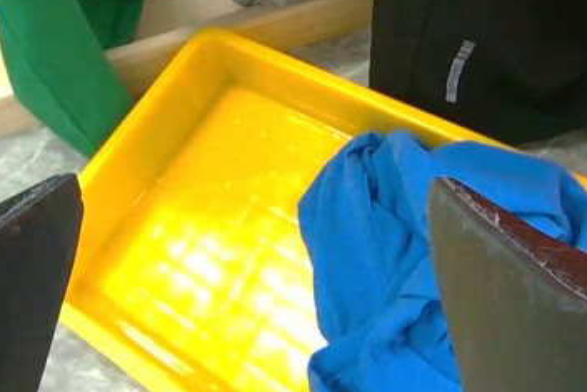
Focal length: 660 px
(1) whats the distance to the blue garment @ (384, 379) from the gripper fingers
Measure in m. Round it. Number only.
Solution: 0.28
